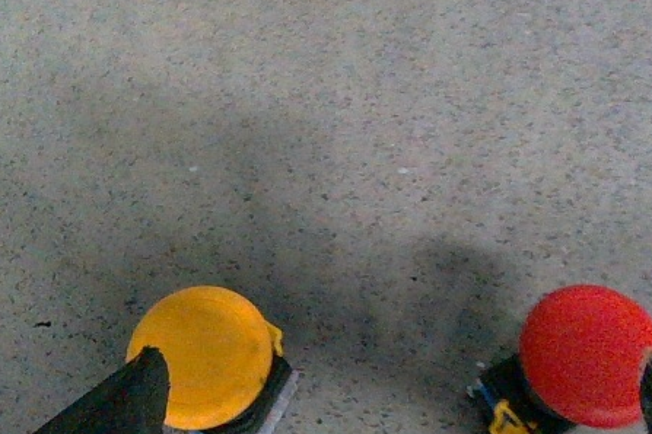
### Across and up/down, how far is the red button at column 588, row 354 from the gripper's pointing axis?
Right: 2.0 inches, then down: 1.1 inches

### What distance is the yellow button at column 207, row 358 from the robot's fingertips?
2.5 inches

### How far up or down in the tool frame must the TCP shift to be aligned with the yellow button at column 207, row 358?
Down: 1.1 inches

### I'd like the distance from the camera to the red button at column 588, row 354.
5.7 inches

